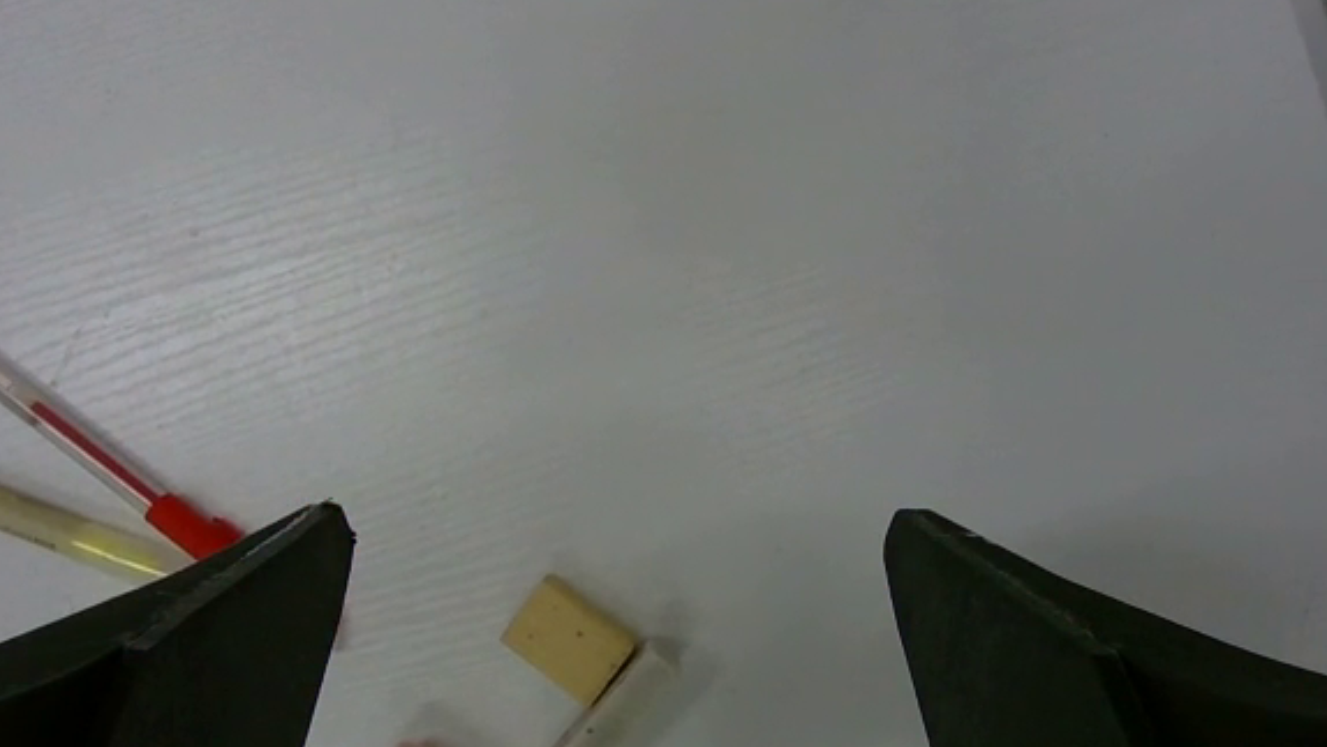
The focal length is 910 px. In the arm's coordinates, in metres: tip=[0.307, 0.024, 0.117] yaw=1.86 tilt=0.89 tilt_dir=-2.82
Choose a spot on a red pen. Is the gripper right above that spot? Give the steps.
Red pen: pixel (199, 533)
Going straight down, the gripper lands at: (635, 485)
Gap right in the picture ≈ -0.127 m
Gap up in the picture ≈ -0.012 m
Picture right, in the arm's axes = (cos(yaw), sin(yaw)) = (cos(1.86), sin(1.86)) = (-0.285, 0.958)
Picture up, in the arm's axes = (-sin(yaw), cos(yaw)) = (-0.958, -0.285)
Move = gap right * picture right + gap up * picture up = -0.127 * (-0.285, 0.958) + (-0.012) * (-0.958, -0.285) = (0.048, -0.118) m
New position = tip + move = (0.307, 0.024) + (0.048, -0.118) = (0.355, -0.094) m
Distance to move = sqrt(0.048^2 + (-0.118)^2) = 0.127 m
Lined up (within 0.02 m)? 0.127 >= 0.02, so no
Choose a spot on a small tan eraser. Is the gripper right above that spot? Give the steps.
Small tan eraser: pixel (560, 630)
Going straight down, the gripper lands at: (635, 485)
Gap right in the picture ≈ -0.021 m
Gap up in the picture ≈ -0.039 m
Picture right, in the arm's axes = (cos(yaw), sin(yaw)) = (cos(1.86), sin(1.86)) = (-0.285, 0.958)
Picture up, in the arm's axes = (-sin(yaw), cos(yaw)) = (-0.958, -0.285)
Move = gap right * picture right + gap up * picture up = -0.021 * (-0.285, 0.958) + (-0.039) * (-0.958, -0.285) = (0.043, -0.009) m
New position = tip + move = (0.307, 0.024) + (0.043, -0.009) = (0.350, 0.015) m
Distance to move = sqrt(0.043^2 + (-0.009)^2) = 0.044 m
Lined up (within 0.02 m)? 0.044 >= 0.02, so no
